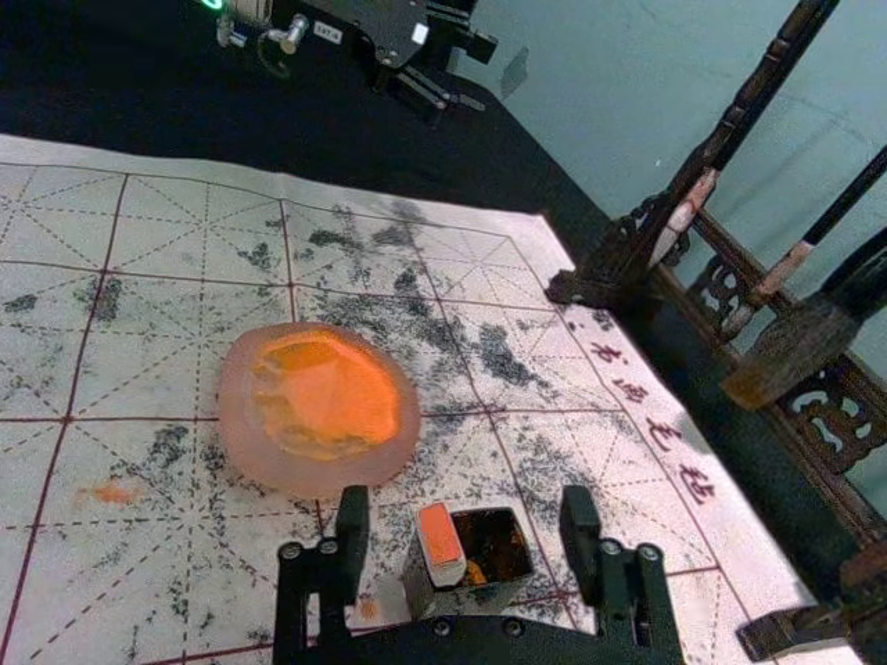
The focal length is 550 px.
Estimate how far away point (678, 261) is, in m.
0.418
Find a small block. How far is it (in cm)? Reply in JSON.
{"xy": [441, 542], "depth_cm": 17.4}
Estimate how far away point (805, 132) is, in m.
0.413
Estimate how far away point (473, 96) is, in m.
0.779
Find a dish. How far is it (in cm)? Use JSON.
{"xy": [243, 437], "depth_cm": 23.1}
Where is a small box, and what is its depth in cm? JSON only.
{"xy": [478, 600], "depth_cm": 19.1}
